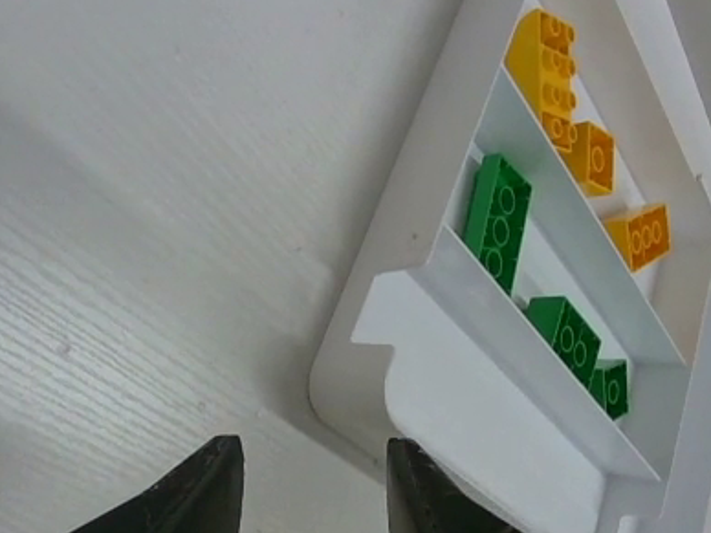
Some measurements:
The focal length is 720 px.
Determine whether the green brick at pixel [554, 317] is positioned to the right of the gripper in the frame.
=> yes
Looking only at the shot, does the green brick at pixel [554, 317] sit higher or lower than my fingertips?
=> higher
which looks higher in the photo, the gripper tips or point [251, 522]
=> the gripper tips
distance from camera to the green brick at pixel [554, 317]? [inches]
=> 13.7 inches
